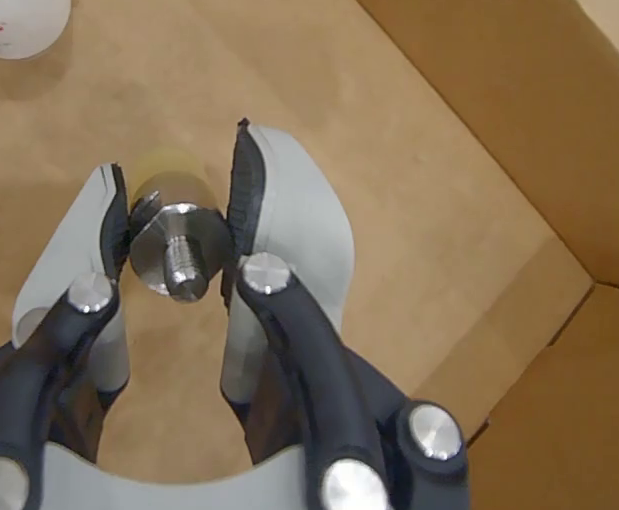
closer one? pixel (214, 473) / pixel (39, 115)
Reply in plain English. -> Pixel (39, 115) is closer to the camera.
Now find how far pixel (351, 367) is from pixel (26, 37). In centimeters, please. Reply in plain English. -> Roughly 12.1 cm in a straight line.
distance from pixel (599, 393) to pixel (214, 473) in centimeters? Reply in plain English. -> Straight line: 14.1 cm.
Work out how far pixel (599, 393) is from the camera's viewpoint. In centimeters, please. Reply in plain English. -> It's 20.2 cm away.
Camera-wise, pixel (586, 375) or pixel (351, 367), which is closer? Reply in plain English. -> Pixel (351, 367) is closer.
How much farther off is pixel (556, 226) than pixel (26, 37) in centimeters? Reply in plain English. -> Pixel (556, 226) is farther by 10.0 cm.
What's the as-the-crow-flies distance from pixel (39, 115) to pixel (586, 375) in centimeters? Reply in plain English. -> approx 22.0 cm
